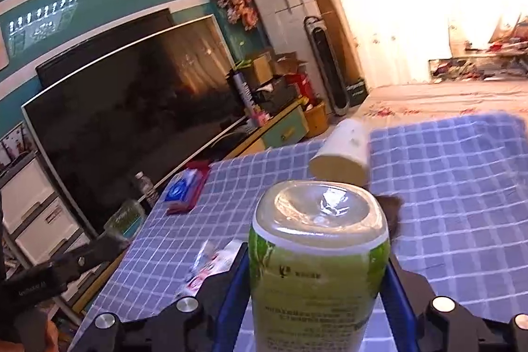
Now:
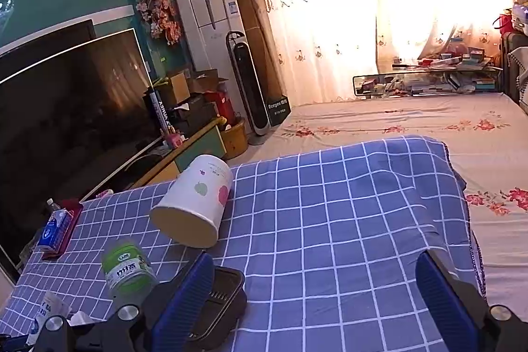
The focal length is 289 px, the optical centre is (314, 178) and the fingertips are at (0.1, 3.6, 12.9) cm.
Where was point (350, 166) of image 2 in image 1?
[459, 131]
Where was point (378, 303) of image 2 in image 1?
[491, 218]
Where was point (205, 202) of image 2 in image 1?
[360, 152]
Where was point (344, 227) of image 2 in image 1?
[461, 172]
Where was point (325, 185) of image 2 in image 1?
[442, 144]
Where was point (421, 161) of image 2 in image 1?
[507, 130]
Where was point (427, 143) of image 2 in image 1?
[510, 117]
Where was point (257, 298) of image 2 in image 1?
[405, 218]
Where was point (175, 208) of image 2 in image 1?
[337, 156]
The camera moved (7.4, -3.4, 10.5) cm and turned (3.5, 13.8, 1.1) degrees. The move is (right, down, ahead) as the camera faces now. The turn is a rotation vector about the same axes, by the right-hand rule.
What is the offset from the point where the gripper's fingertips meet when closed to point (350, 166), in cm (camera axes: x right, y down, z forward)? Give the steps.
Match in image 1: (459, 131)
Lens distortion: too large to triangulate
Depth by eye ≈ 32.4 cm
Right of the camera = (x - centre x) · depth / focal length = (350 - 314) · 32.4 / 289 = 4.0 cm
Down from the camera = (y - centre y) · depth / focal length = (166 - 178) · 32.4 / 289 = -1.3 cm
From the fingertips = (right, down, depth) - fingertips = (4.0, -1.3, 32.4) - (0.1, 3.6, 12.9) = (3.9, -4.9, 19.5) cm
Between the fingers? no
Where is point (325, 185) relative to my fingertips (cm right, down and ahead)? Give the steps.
Match in image 1: (442, 144)
Lens distortion: too large to triangulate
Depth by eye ≈ 31.6 cm
Right of the camera = (x - centre x) · depth / focal length = (325 - 314) · 31.6 / 289 = 1.2 cm
Down from the camera = (y - centre y) · depth / focal length = (185 - 178) · 31.6 / 289 = 0.8 cm
From the fingertips = (right, down, depth) - fingertips = (1.2, 0.8, 31.6) - (0.1, 3.6, 12.9) = (1.1, -2.8, 18.7) cm
Between the fingers? no
